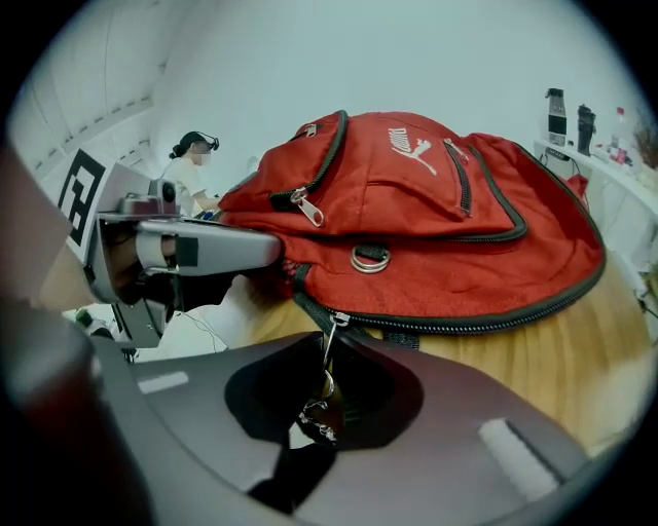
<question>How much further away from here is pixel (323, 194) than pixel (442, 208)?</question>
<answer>0.032 m</answer>
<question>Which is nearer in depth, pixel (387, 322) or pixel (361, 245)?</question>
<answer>pixel (387, 322)</answer>
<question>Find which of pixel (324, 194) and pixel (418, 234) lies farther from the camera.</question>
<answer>pixel (324, 194)</answer>
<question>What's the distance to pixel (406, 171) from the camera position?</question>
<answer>0.118 m</answer>
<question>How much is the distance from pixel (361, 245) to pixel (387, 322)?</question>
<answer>0.068 m</answer>
